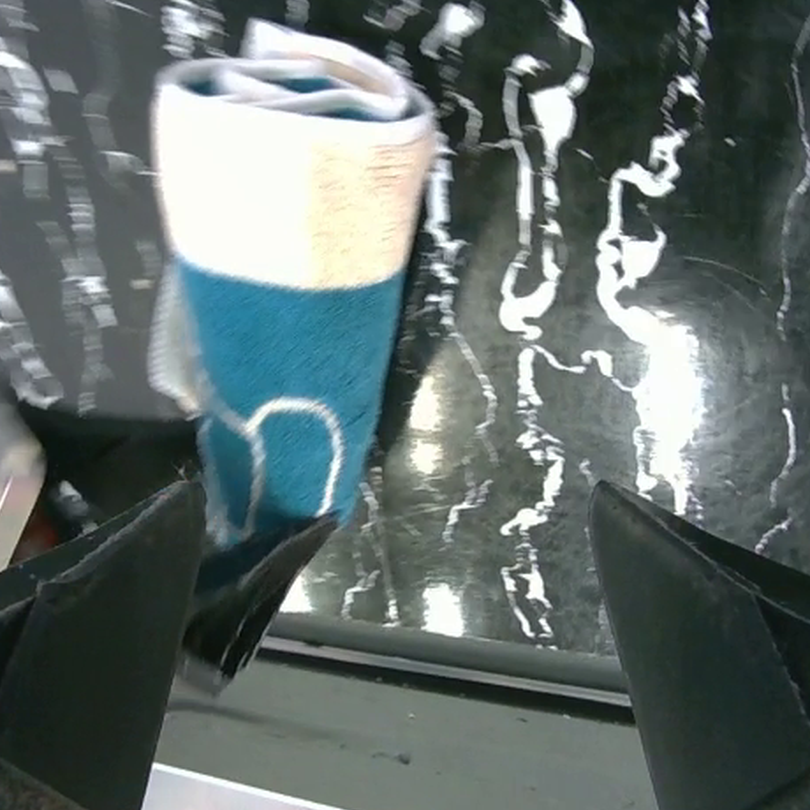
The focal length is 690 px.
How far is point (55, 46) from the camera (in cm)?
30.5
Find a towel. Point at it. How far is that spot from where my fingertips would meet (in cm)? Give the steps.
Where the fingertips would meet: pixel (395, 501), depth ≈ 14.9 cm
Towel: pixel (296, 147), depth ≈ 20.1 cm
Forward = object depth - fingertip depth = 20.1 - 14.9 = 5.2 cm
Right of the fingertips ≈ -2.9 cm
Down from the fingertips ≈ -9.6 cm
Distance = √(forward² + right² + down²) = √(5.2² + (-2.9)² + (-9.6)²) = 11.3 cm
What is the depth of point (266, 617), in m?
0.285
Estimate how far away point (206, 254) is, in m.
0.230
